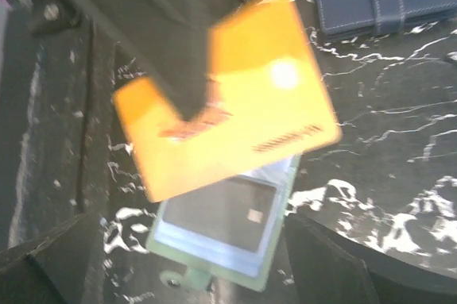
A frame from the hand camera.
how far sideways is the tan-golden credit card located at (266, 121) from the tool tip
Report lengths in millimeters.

right 29 millimeters

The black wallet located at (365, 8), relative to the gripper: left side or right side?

right

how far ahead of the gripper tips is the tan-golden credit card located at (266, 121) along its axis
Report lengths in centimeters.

1.4 centimeters

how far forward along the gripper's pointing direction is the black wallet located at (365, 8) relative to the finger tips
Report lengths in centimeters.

20.1 centimeters

